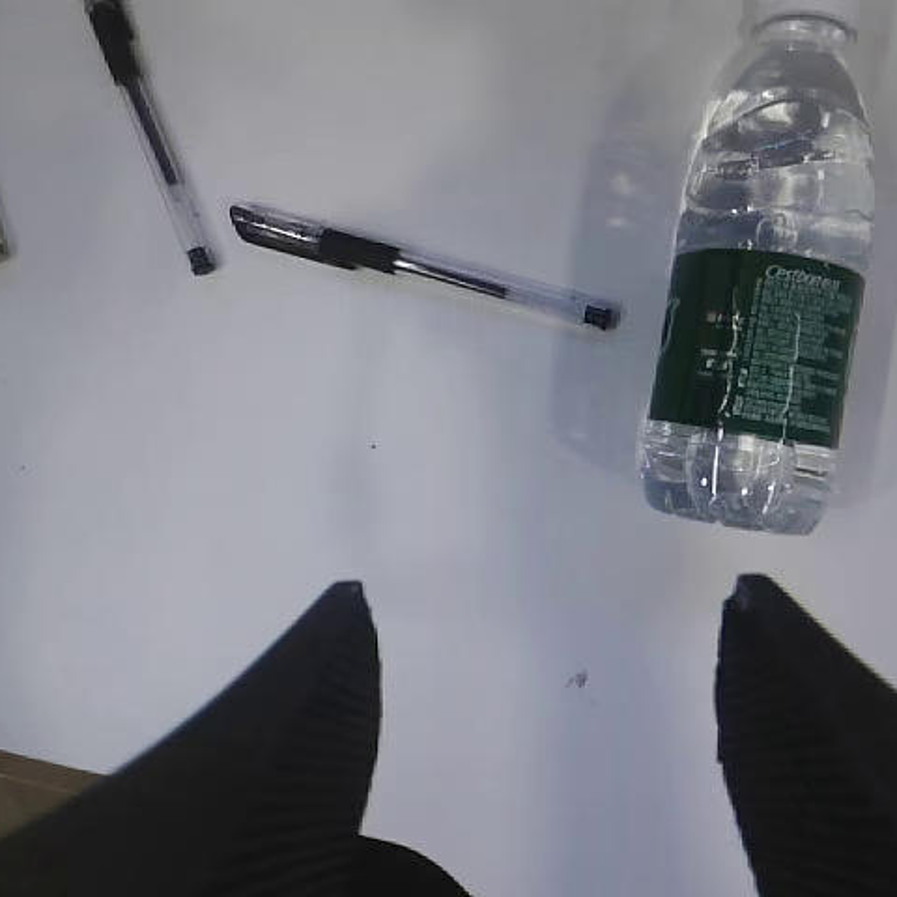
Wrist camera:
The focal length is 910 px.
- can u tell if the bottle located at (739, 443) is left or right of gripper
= right
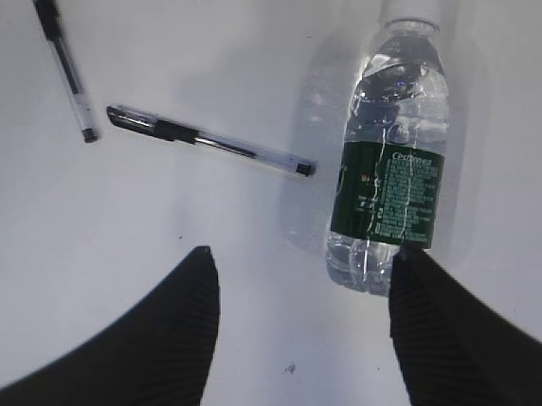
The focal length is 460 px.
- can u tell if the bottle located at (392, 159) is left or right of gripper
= right
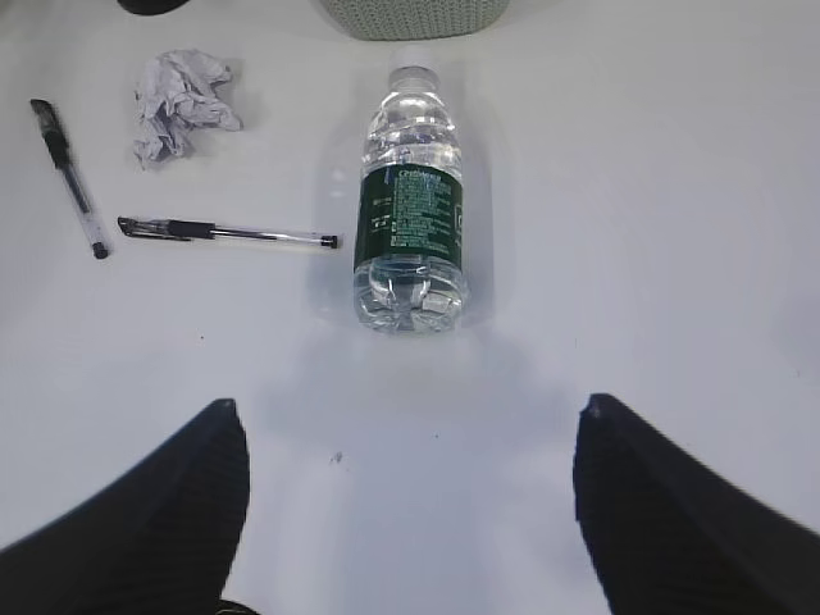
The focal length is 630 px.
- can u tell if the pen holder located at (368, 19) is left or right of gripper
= left
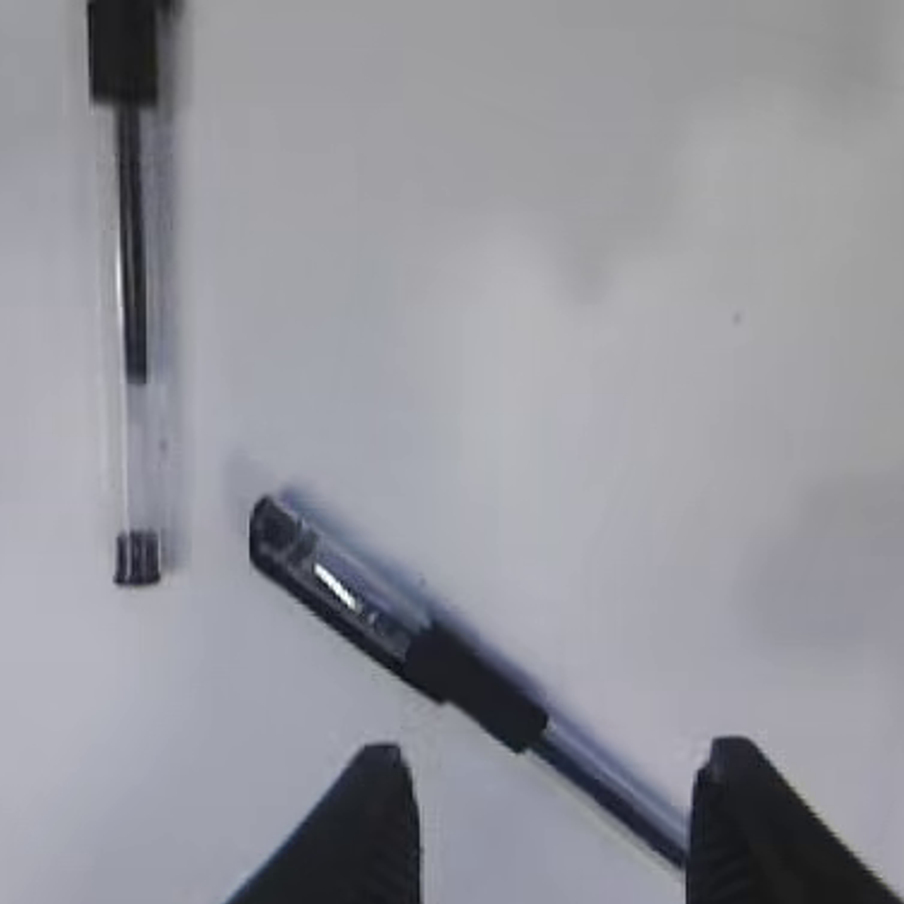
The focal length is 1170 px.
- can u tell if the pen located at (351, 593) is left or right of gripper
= left
